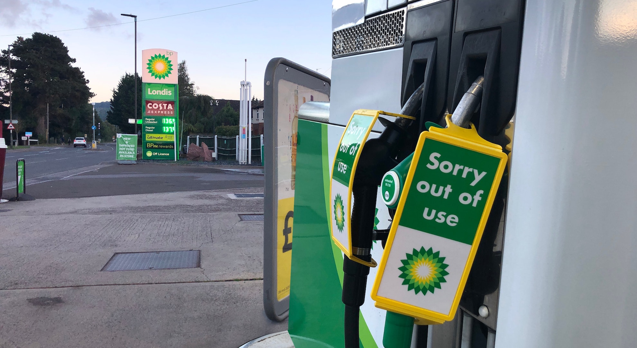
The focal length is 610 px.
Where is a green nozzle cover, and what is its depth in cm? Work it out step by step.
Pixel: (395, 182)
Edge pixels: (385, 204), (411, 152)
Apparent span = sqrt((411 - 385)^2 + (204 - 152)^2) = 58 px
True span: about 8.6 cm
Distance = focal length * true span / apparent span = 610 * 8.6 / 58 = 90.4 cm
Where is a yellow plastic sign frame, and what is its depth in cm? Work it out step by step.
Pixel: (456, 141)
Edge pixels: (409, 315), (472, 124)
Apparent span = sqrt((472 - 409)^2 + (315 - 124)^2) = 201 px
True span: about 29.5 cm
Distance = focal length * true span / apparent span = 610 * 29.5 / 201 = 89.5 cm
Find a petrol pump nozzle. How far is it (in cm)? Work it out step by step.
Pixel: (468, 104)
Edge pixels: (457, 125), (483, 76)
Apparent span = sqrt((483 - 457)^2 + (125 - 76)^2) = 55 px
True span: about 8.4 cm
Distance = focal length * true span / apparent span = 610 * 8.4 / 55 = 93.2 cm
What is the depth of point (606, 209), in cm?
78.7
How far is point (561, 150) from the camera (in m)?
0.808
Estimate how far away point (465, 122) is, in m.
0.925
